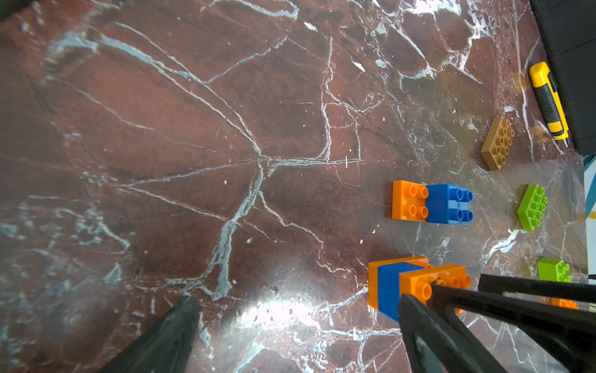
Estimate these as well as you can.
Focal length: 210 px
Along the gripper's pointing direction, how far is the fingertip plane from the tan brick? A rough figure will do. -> 19 centimeters
Please state the horizontal and vertical adjustment that aligns the gripper's axis with the tan brick. A rough figure will do. -> 25 centimeters right, 1 centimeter up
